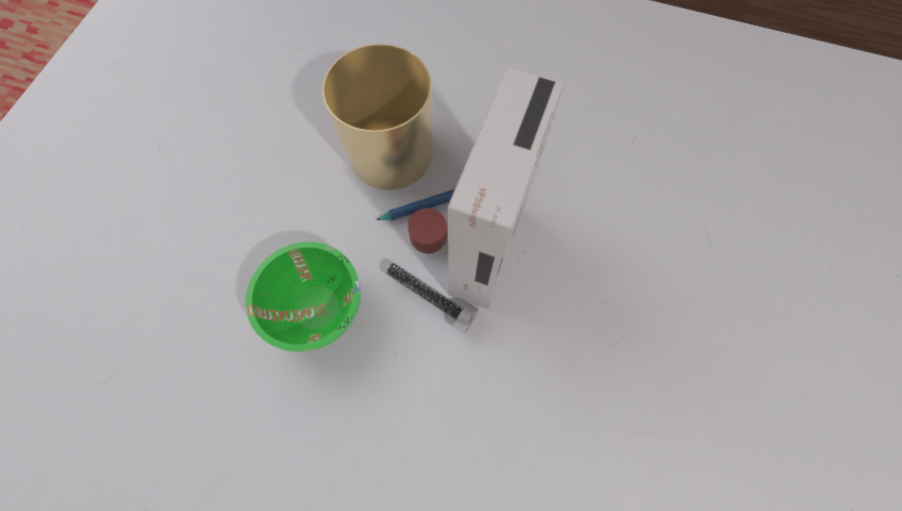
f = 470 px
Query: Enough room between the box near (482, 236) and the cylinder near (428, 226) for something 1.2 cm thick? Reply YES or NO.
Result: YES
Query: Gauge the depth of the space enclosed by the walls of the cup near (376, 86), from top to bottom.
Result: 8.4 cm
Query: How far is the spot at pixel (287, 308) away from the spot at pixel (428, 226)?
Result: 13.0 cm
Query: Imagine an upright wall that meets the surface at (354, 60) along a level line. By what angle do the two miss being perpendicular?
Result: 89 degrees
